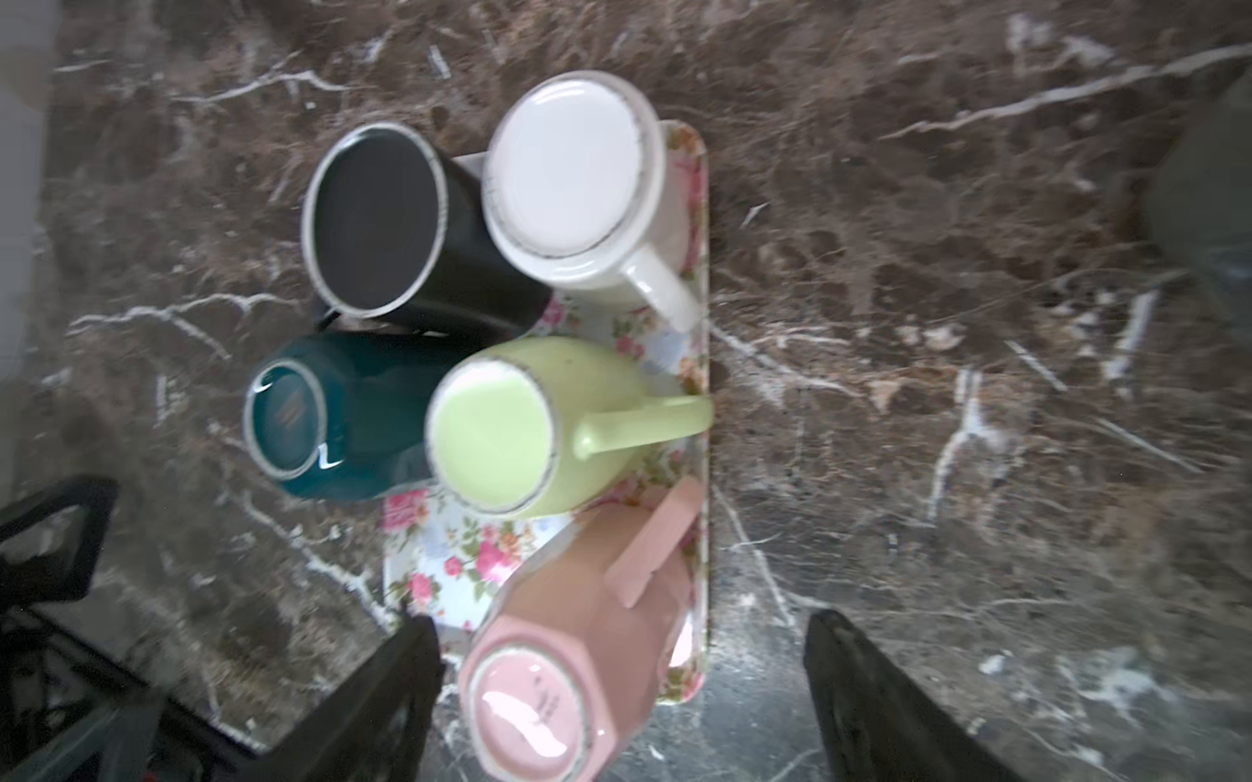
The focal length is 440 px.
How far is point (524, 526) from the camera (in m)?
0.277
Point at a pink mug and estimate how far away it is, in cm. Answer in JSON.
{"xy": [567, 661], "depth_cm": 14.7}
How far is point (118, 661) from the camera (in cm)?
40.8
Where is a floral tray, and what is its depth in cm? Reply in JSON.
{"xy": [454, 552], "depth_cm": 29.3}
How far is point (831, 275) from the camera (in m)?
0.228
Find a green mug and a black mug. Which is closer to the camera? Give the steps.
Green mug: at (545, 416), depth ≈ 15.6 cm
Black mug: at (406, 262), depth ≈ 18.3 cm
Comparison: 15.6 < 18.3
Closer to the camera: green mug
